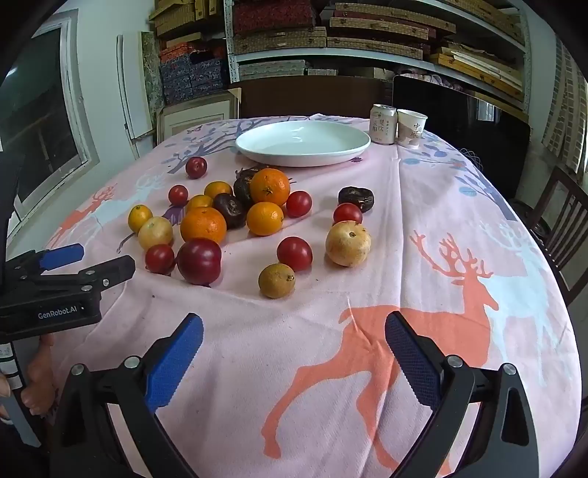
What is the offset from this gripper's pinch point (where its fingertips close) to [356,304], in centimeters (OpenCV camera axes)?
(4.6, 0.5, 3.9)

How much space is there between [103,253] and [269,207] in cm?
23.7

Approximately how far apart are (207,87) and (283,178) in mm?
1454

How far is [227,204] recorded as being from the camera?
0.232 meters

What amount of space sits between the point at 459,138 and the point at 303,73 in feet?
3.090

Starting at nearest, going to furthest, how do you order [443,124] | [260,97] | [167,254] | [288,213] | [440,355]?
[440,355]
[167,254]
[288,213]
[443,124]
[260,97]

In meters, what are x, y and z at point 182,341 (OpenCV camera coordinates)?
(-0.050, 0.040, 0.086)

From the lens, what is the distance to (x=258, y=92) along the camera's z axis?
1063 mm

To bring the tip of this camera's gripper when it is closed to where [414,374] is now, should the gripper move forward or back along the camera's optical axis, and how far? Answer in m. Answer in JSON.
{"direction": "back", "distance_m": 0.056}

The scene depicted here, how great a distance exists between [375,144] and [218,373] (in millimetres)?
505

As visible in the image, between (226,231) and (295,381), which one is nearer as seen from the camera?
(295,381)

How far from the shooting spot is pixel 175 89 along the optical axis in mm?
1139

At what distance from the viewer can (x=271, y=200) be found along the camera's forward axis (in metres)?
0.233

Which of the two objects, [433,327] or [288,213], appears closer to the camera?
[433,327]

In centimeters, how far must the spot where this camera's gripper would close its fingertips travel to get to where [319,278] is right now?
6.4

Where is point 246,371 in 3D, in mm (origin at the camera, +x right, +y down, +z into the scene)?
(-32, 80, 133)

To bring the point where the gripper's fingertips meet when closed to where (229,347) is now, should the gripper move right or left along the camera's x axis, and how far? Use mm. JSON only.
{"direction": "left", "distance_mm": 47}

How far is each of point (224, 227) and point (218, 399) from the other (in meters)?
0.153

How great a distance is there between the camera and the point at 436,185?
0.967ft

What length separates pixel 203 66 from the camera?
1022mm

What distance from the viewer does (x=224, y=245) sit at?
0.225 meters

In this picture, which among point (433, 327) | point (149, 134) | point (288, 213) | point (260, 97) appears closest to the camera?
point (433, 327)

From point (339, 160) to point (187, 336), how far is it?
316 mm

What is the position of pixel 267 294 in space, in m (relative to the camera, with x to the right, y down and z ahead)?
(-0.022, 0.034, 0.173)

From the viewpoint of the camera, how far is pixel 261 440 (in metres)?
0.098

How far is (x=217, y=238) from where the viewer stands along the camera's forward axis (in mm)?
206

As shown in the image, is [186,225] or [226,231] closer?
[186,225]
